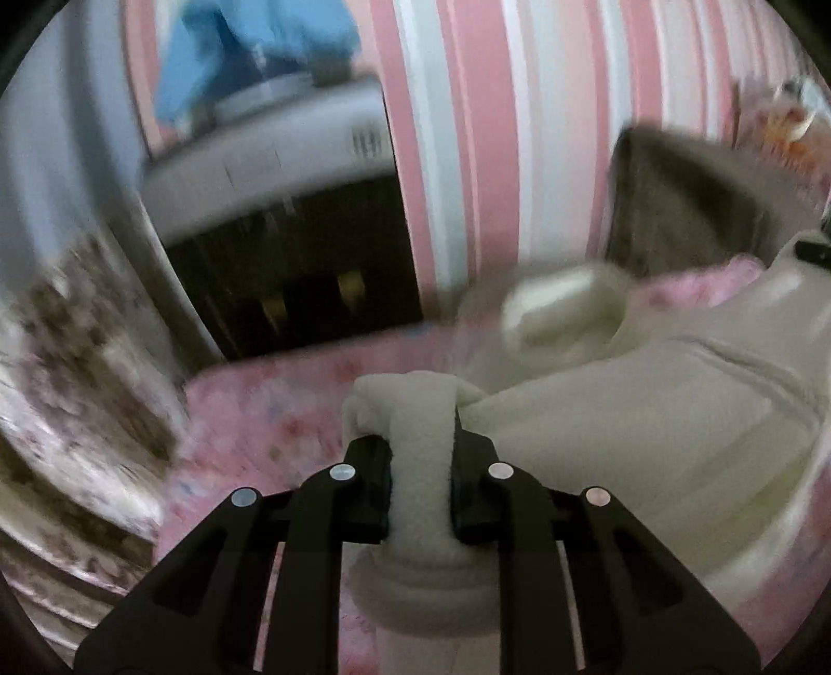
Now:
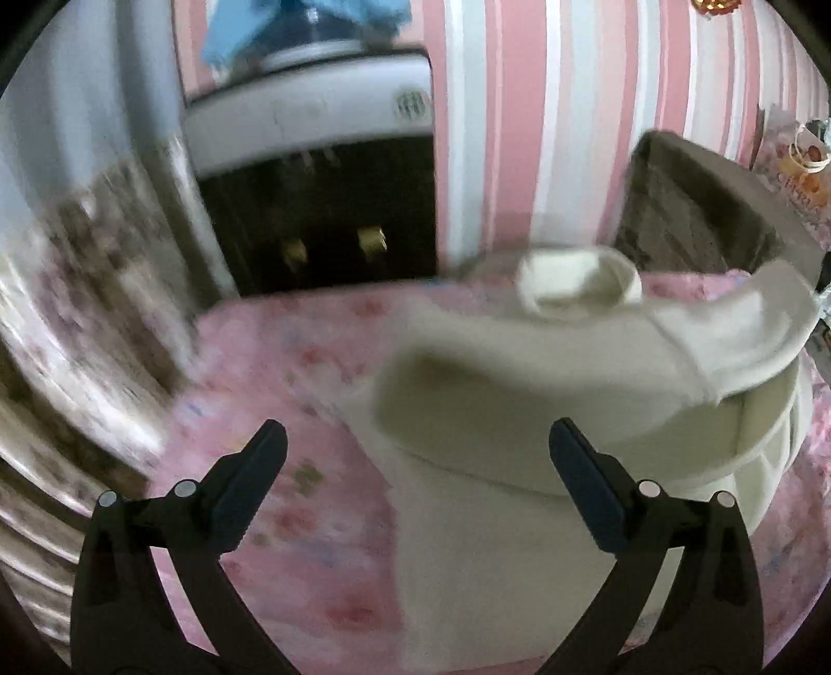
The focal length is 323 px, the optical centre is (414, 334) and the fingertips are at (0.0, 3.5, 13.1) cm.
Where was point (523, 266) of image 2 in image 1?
[507, 299]
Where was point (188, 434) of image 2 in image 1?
[180, 513]
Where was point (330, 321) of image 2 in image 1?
[310, 386]
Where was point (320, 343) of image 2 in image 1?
[302, 412]
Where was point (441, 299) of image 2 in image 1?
[422, 350]
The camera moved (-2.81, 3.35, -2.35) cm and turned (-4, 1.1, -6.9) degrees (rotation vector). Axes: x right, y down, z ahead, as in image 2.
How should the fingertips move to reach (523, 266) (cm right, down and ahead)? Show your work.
Same point in image 1: (507, 299)
Lens distortion: too large to triangulate
Depth ≈ 34.3 cm
Right of the camera ≈ 12.3 cm
Down from the camera ≈ -7.6 cm
From the fingertips = (right, down, depth) - fingertips = (12.3, -7.6, 34.3) - (0.0, 3.5, 13.1) = (12.3, -11.1, 21.2) cm
Between the fingers? no
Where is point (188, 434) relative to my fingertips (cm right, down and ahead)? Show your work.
Same point in image 1: (180, 513)
Lens distortion: too large to triangulate
Depth ≈ 25.0 cm
Right of the camera ≈ -22.3 cm
Down from the camera ≈ 10.0 cm
From the fingertips = (right, down, depth) - fingertips = (-22.3, 10.0, 25.0) - (0.0, 3.5, 13.1) = (-22.3, 6.5, 11.9) cm
Between the fingers? no
